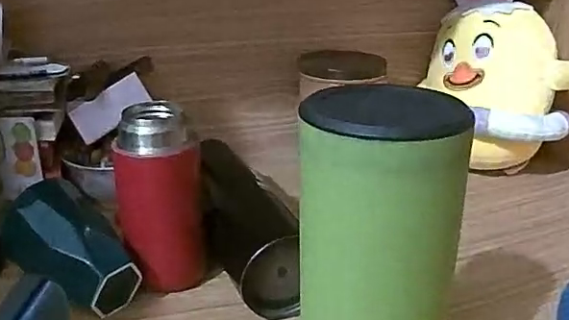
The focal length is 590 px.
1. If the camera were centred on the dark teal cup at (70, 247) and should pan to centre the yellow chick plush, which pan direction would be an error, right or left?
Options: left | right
left
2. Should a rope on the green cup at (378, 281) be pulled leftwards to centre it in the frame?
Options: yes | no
yes
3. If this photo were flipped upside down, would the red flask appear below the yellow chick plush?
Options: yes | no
no
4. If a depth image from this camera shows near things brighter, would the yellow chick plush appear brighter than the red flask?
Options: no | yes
no
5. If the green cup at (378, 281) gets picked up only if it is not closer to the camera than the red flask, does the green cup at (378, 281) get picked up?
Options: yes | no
no
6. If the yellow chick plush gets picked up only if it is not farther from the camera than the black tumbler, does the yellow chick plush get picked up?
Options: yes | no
no
